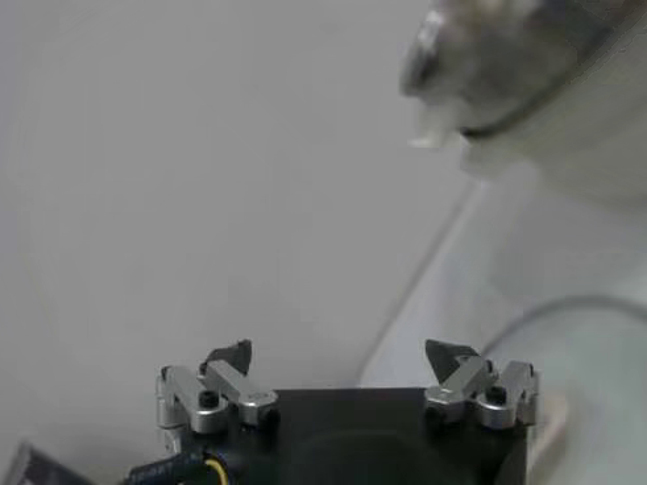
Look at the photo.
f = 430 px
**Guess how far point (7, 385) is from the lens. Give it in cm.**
approximately 75.2 cm

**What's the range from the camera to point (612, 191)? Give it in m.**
approximately 0.372 m

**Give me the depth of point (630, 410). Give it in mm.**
approximately 300 mm

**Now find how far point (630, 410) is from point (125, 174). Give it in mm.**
approximately 681 mm

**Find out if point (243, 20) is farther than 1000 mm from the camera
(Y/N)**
N

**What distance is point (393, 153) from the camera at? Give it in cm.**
approximately 68.9 cm

